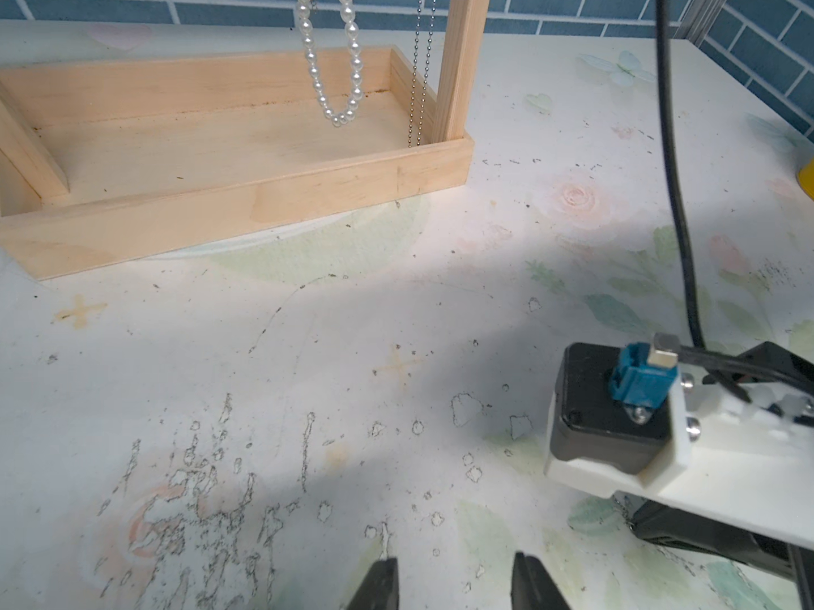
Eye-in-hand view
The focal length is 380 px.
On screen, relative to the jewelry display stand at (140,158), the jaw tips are lower.
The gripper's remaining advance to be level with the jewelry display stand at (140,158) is 24.5 cm.
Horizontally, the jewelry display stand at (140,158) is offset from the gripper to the left.
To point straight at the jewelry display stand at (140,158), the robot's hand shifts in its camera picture up.
